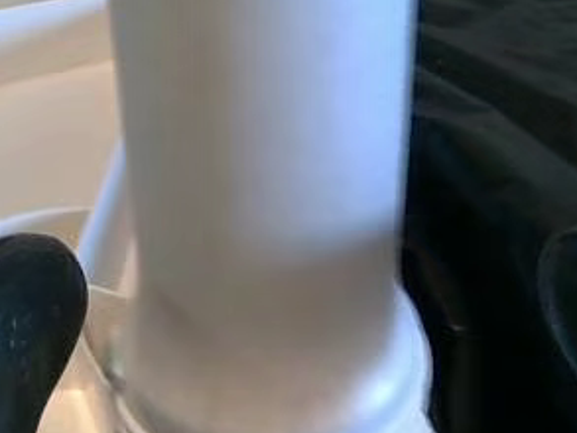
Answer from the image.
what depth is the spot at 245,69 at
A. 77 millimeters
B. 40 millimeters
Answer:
A.
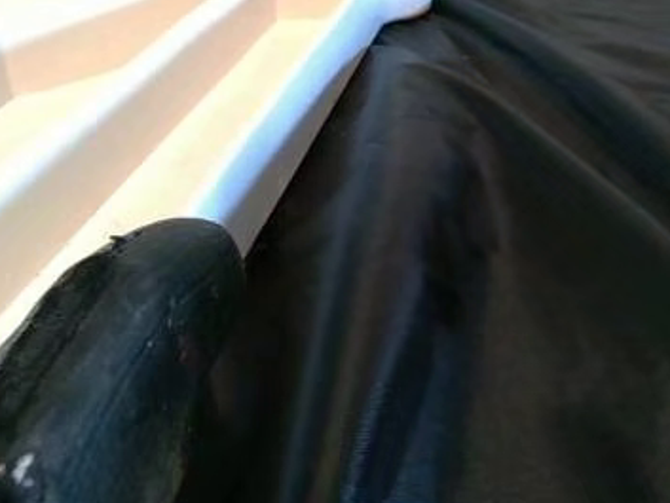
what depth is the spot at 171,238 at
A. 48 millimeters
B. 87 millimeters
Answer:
B.
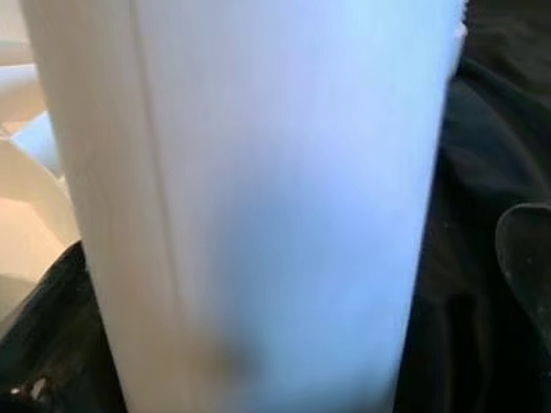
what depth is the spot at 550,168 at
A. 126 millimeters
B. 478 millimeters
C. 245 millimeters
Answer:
C.
